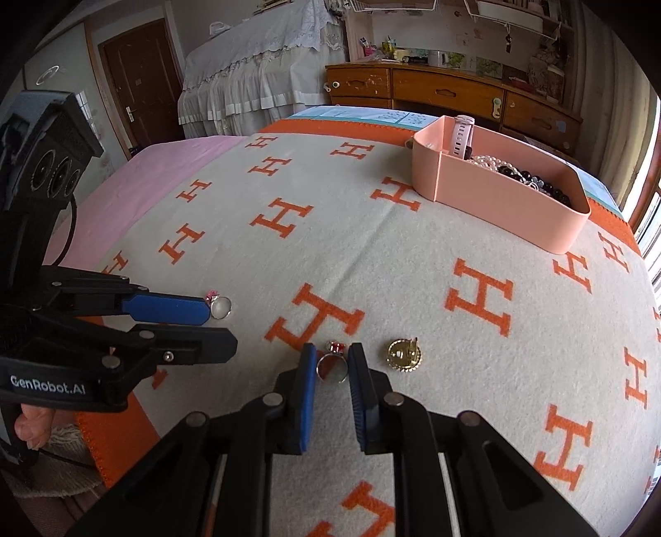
(1) does the gold brooch at (403, 356) exceed 3 inches in distance from the camera
True or false?
Solution: true
(2) Give me the depth of the bed at (136, 181).
Solution: 31.1 inches
(3) Could you figure out which of point (451, 361) and point (194, 212) is farther away?
Solution: point (194, 212)
(4) which of the red stone at (332, 364) and point (405, 168) does the camera see from farther away
Solution: point (405, 168)
(5) Which one is more in the foreground, the grey blanket at (413, 264) or point (180, 407)?
Solution: point (180, 407)
